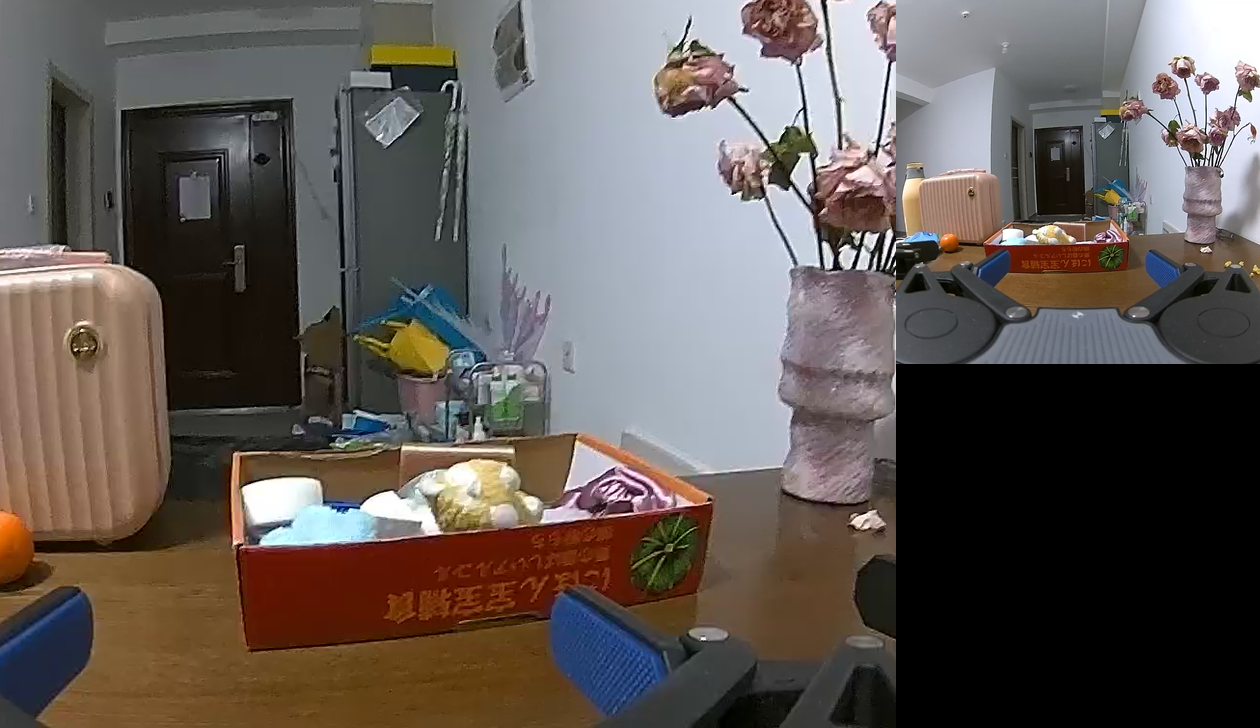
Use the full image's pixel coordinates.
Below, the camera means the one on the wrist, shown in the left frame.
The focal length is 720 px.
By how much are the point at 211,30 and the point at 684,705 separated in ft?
16.31

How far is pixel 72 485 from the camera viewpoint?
0.53 meters

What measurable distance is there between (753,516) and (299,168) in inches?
179.10

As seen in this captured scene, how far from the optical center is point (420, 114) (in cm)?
313.3

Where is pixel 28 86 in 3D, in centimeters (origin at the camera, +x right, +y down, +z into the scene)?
(-186.3, -133.3, 274.3)

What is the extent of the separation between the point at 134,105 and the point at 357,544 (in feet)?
16.07

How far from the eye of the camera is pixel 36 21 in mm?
2792

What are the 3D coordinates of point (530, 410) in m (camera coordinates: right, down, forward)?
(0.260, 0.146, 2.269)

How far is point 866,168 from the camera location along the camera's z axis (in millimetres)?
512

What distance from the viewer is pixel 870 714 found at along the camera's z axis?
0.271 ft

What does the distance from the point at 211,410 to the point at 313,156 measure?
1908mm

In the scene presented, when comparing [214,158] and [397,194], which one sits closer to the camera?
[397,194]

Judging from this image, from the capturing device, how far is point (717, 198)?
1293 millimetres

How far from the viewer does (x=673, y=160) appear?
144.1 cm

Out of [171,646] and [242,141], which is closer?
[171,646]

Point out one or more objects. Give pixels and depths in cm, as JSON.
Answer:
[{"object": "light blue fluffy cloth", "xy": [322, 525], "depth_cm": 45.0}, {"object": "white cylindrical roll", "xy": [281, 498], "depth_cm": 49.5}, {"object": "yellow-and-white plush toy", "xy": [472, 496], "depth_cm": 43.8}]

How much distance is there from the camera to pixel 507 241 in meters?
2.65

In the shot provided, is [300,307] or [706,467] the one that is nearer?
[706,467]
